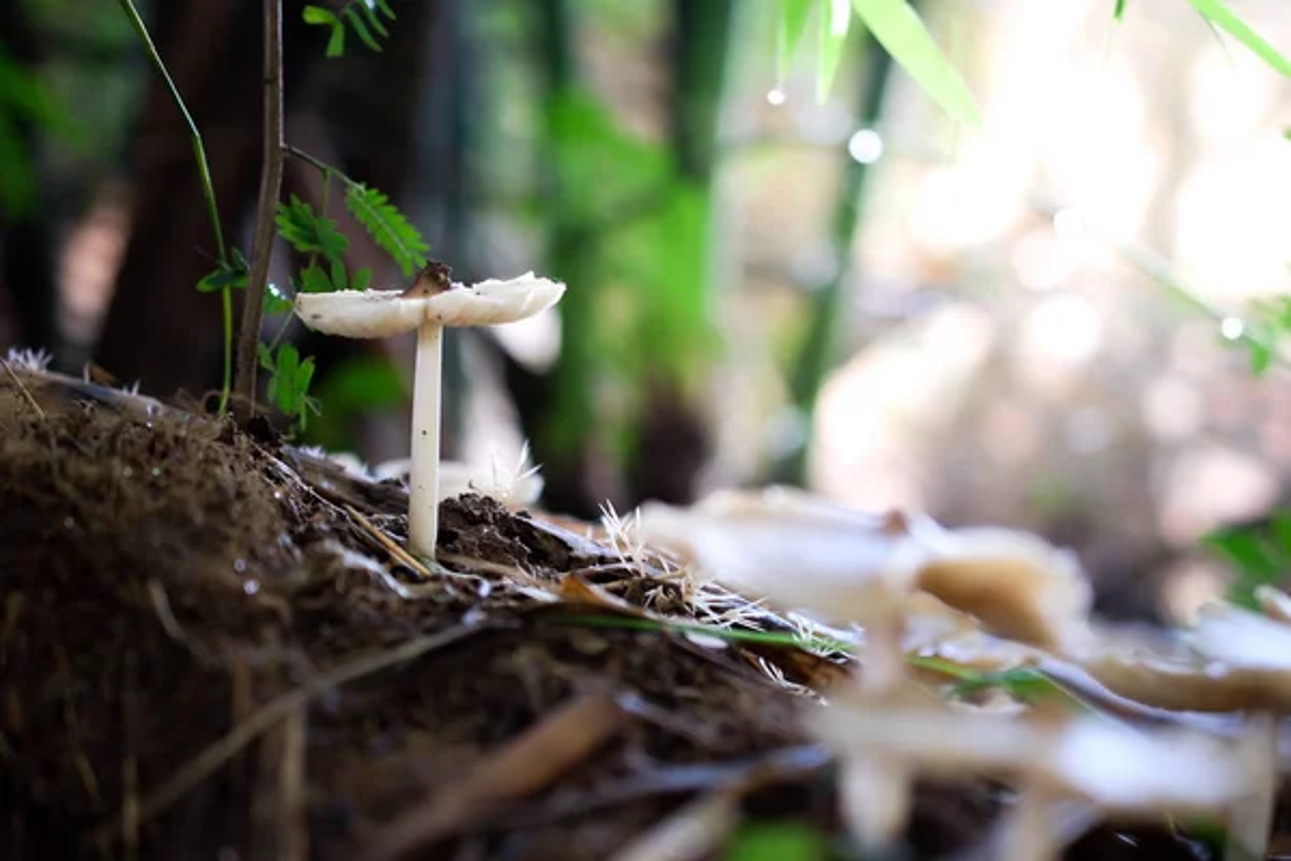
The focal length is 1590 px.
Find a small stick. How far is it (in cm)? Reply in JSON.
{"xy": [388, 543], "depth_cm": 34.2}
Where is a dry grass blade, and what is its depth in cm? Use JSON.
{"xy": [272, 720], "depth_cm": 27.6}
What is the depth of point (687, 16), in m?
0.976
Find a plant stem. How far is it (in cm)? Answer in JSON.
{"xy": [835, 283], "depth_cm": 104.7}
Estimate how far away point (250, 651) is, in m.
0.283
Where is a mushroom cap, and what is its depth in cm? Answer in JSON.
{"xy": [1040, 750], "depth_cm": 23.8}
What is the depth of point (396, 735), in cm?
27.9
